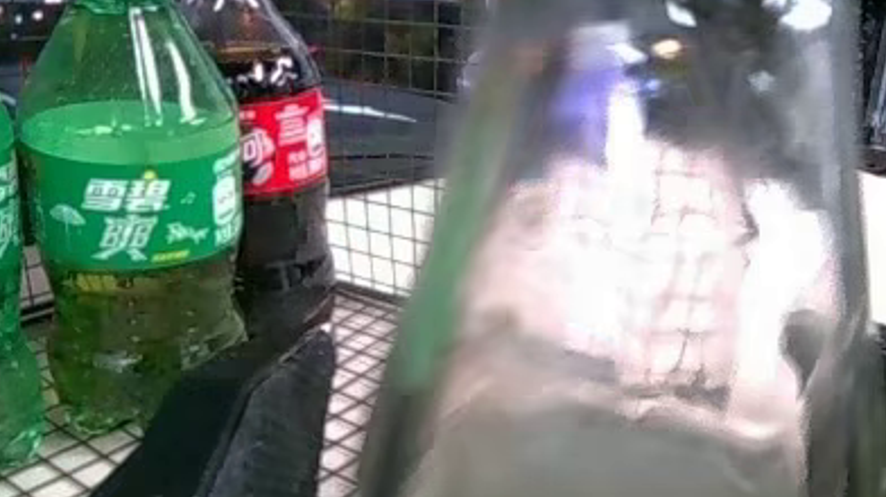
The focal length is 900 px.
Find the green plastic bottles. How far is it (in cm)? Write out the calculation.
Location: (125, 177)
Edges: (29, 172), (241, 140)
Apparent span = √((241 - 29)² + (172 - 140)²) = 214 px
Real span ≈ 6.0 cm
Distance from the camera = focal length · real span / apparent span = 900 · 6.0 / 214 = 25.2 cm
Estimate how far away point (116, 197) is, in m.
0.248
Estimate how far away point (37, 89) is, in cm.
25.1
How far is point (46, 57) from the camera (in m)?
0.253
